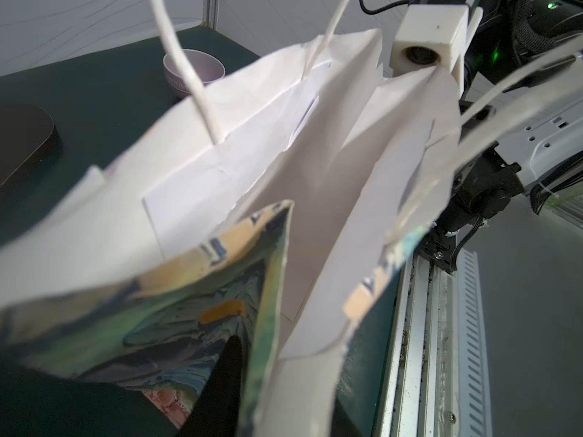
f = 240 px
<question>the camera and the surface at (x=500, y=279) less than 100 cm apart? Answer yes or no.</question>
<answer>yes</answer>
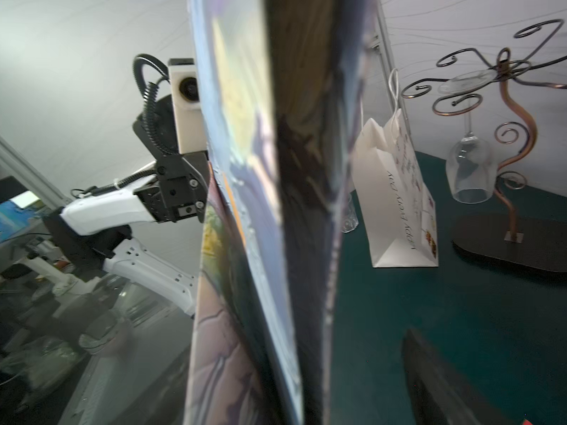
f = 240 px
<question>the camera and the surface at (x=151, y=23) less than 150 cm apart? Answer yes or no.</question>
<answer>yes</answer>
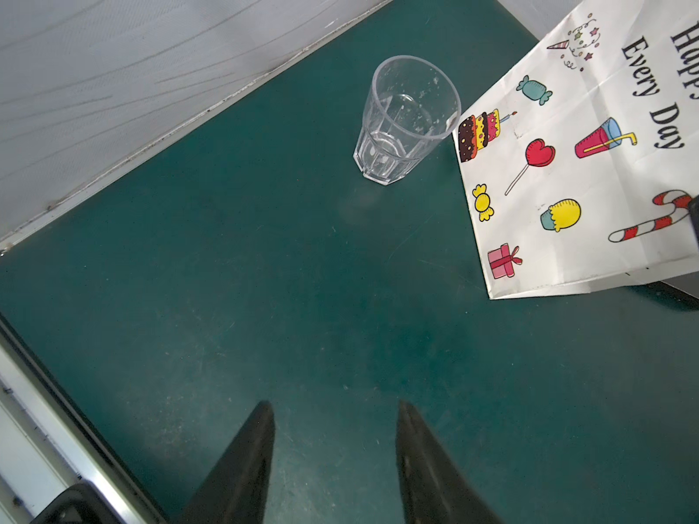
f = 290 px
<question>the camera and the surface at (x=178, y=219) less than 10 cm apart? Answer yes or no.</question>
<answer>no</answer>
